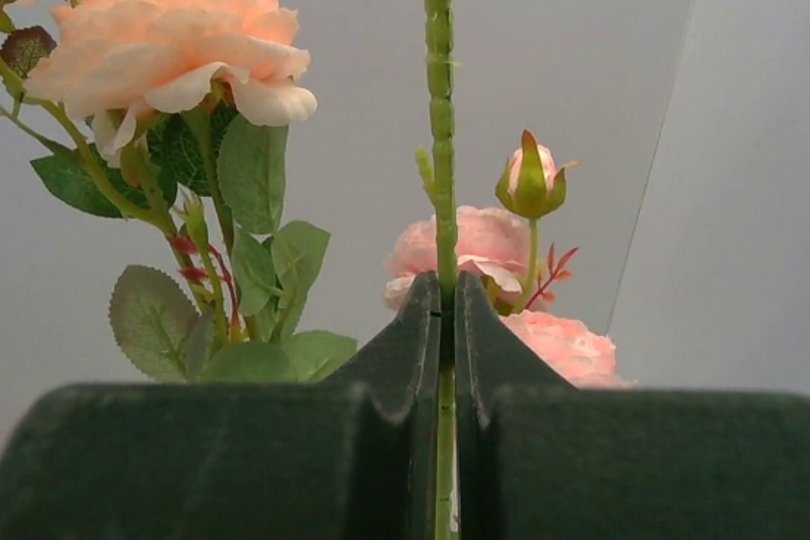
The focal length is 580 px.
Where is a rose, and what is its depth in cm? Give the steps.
Position in the image: (156, 30)
Opposite edges: (27, 81), (298, 25)
Size in the image = √((298 − 27)² + (81 − 25)²) = 277 px
Physical size ≈ 7.5 cm
Distance from the camera = focal length × physical size ÷ size in the image = 580 × 7.5 ÷ 277 = 15.7 cm
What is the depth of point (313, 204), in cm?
49.0
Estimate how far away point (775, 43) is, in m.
0.410
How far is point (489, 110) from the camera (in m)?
0.497
